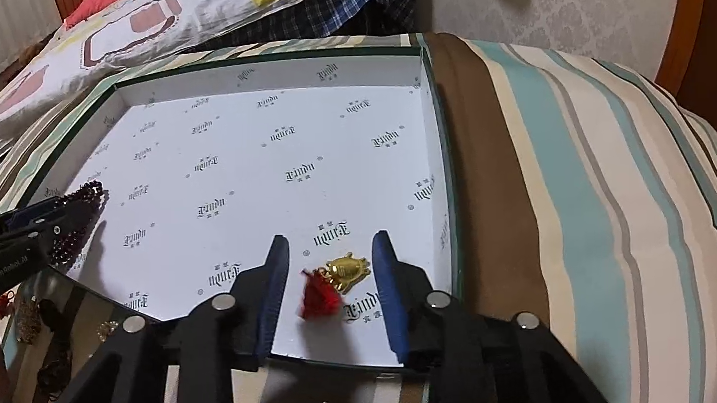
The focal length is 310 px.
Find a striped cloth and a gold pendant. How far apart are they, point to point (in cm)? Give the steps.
Striped cloth: pixel (571, 228), depth ~ 12.5 cm
Gold pendant: pixel (344, 271), depth ~ 13.0 cm
Gap across the image ~ 12.7 cm
Depth gap = 13.0 - 12.5 = 0.5 cm
Distance = sqrt(gap across the image**2 + depth gap**2) = sqrt(12.7**2 + 0.5**2) = 12.7 cm
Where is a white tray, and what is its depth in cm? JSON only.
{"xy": [325, 150], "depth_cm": 19.5}
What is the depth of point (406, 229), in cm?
14.7
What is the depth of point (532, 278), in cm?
11.3
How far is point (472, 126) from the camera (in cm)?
18.8
